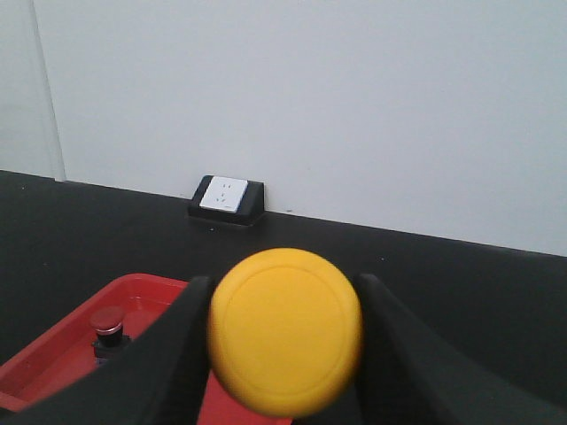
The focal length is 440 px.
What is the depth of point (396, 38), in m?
0.776
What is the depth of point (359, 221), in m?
0.931
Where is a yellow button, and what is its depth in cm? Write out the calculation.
Pixel: (286, 318)
Endpoints: (208, 332), (361, 332)
Span in pixels = 361 − 208 = 153 px
Physical span ≈ 3.4 cm
Distance = focal length × physical span ÷ span in pixels = 440 × 3.4 ÷ 153 = 9.8 cm
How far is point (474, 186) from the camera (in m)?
0.827
